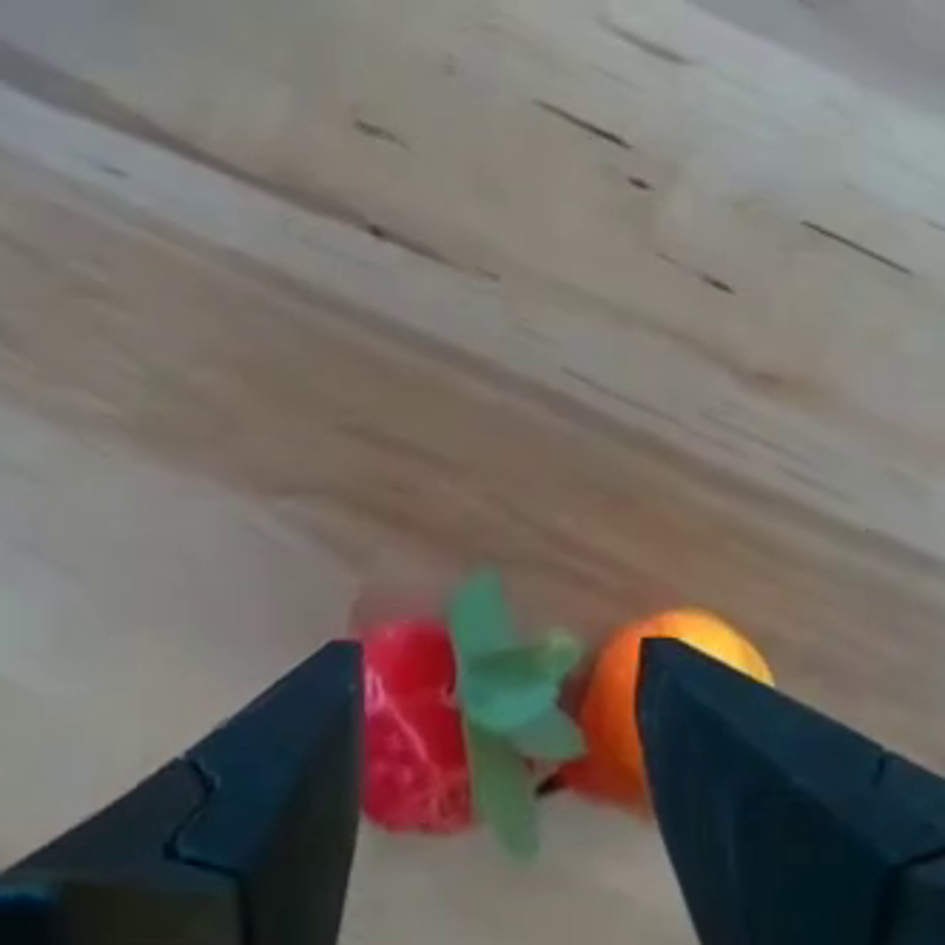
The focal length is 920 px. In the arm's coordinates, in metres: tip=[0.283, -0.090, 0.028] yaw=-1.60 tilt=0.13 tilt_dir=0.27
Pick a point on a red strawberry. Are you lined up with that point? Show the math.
Red strawberry: at (411, 724)
Going straight down, the gripper lands at: (503, 571)
Error right in the picture ≈ -0.014 m
Error up in the picture ≈ -0.017 m
Picture right, in the arm's axes = (cos(yaw), sin(yaw)) = (cos(-1.60), sin(-1.60)) = (-0.029, -1.000)
Picture up, in the arm's axes = (-sin(yaw), cos(yaw)) = (1.000, -0.029)
Move = error right × picture right + error up × picture up = -0.014 × (-0.029, -1.000) + (-0.017) × (1.000, -0.029) = (-0.017, 0.014) m
New position = tip + move = (0.283, -0.090) + (-0.017, 0.014) = (0.266, -0.076) m
Length of the move = √((-0.017)² + 0.014²) = 0.022 m
Lined up (within 0.02 m)? 0.022 ≥ 0.02, so no
